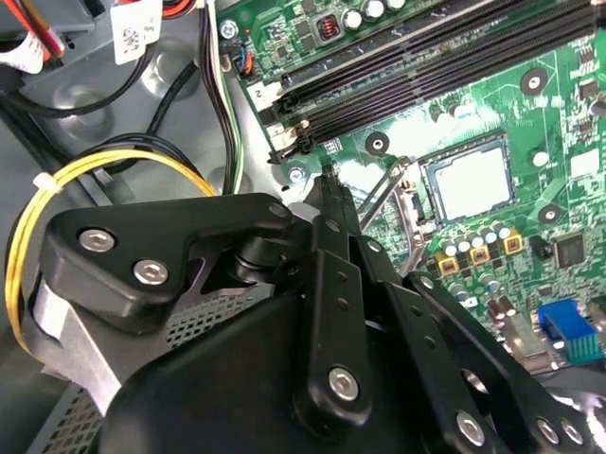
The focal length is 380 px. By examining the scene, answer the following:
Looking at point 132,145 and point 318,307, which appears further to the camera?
point 132,145

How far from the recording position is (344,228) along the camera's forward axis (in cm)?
12.7

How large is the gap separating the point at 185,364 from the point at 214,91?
139 millimetres

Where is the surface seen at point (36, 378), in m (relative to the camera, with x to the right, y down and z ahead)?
(-0.106, 0.061, 0.148)

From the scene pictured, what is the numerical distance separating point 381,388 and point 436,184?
138mm

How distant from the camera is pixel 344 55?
0.151 m

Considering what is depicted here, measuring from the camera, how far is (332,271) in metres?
0.096

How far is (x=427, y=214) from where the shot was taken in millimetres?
202

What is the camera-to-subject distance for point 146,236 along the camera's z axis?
0.081m

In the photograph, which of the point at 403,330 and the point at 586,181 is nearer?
the point at 403,330

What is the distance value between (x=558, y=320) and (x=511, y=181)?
0.100m

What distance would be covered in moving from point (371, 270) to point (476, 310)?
0.166 metres

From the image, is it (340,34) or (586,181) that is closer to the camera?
(340,34)

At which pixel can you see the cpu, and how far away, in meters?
(471, 181), 0.190 meters

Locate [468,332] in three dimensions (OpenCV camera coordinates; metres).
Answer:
(0.047, 0.031, 0.106)

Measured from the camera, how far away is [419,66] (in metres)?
0.165

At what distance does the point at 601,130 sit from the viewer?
182mm

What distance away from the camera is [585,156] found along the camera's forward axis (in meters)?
0.188
